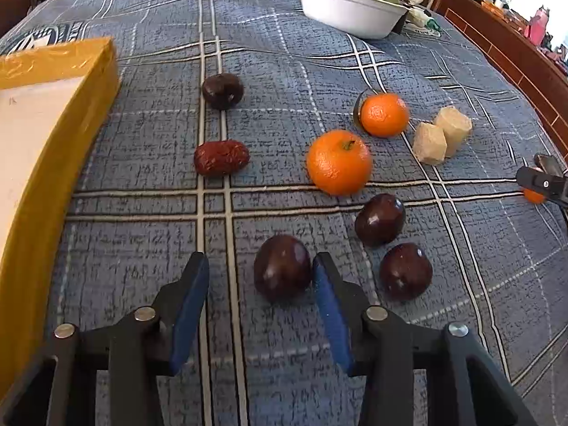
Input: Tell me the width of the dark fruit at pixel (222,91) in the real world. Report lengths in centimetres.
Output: 2.8 cm.
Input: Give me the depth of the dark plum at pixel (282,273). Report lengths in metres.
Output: 0.108 m.
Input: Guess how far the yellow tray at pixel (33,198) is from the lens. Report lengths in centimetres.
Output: 9.2 cm.
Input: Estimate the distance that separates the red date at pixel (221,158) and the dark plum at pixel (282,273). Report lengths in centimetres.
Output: 7.0 cm.
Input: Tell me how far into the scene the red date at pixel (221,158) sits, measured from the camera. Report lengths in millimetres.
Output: 148 mm.
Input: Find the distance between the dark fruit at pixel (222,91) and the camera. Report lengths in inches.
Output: 7.1 in.
